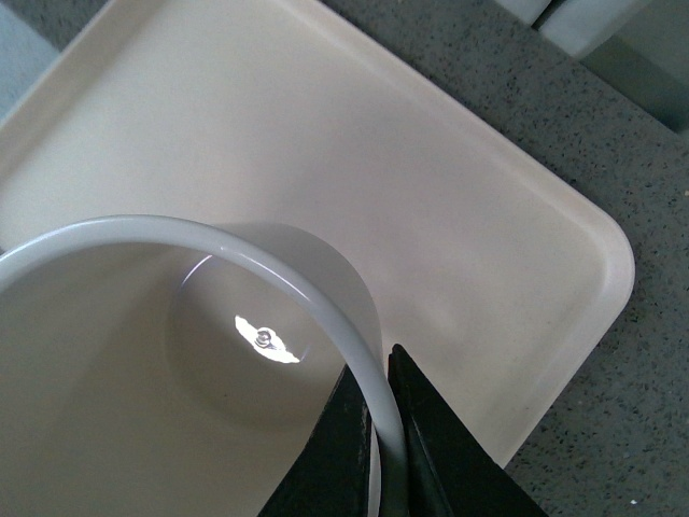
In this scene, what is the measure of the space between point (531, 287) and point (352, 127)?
4.90 inches

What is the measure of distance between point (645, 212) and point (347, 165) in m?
0.159

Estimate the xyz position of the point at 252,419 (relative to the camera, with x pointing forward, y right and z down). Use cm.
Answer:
(16.5, -3.6, 6.0)

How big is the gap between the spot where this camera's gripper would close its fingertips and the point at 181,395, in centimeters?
9.3

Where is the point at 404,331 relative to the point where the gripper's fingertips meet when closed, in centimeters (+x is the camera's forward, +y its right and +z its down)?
(11.6, 2.2, 1.2)

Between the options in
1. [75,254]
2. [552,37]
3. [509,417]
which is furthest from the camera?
[552,37]

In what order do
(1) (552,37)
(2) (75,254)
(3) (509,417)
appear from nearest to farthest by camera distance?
(2) (75,254) < (3) (509,417) < (1) (552,37)

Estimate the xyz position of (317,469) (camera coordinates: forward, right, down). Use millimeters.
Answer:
(63, -4, 30)

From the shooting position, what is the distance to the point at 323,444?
0.221 feet

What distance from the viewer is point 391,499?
0.241 feet

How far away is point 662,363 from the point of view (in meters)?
0.216

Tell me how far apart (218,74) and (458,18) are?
13.6 centimetres

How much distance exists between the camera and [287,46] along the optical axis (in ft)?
0.764

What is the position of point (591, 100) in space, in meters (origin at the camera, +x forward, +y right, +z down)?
(0.230, 0.134, -0.088)

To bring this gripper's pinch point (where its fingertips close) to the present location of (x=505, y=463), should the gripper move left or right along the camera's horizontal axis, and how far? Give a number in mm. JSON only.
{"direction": "right", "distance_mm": 67}

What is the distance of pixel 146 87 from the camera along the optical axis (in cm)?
23.1

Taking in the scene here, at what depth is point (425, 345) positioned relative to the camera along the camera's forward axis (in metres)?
0.216

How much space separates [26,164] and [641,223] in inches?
12.87

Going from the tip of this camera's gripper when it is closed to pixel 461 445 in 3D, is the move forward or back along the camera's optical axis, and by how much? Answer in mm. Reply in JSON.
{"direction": "back", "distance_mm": 32}

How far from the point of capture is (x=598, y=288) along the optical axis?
0.216 metres

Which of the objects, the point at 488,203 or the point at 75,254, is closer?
the point at 75,254

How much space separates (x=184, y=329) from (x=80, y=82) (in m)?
0.160

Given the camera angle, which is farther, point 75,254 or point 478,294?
point 478,294

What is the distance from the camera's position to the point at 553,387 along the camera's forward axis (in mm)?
204

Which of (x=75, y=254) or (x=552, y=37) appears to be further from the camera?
(x=552, y=37)

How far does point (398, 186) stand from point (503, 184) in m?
0.055

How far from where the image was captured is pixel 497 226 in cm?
22.2
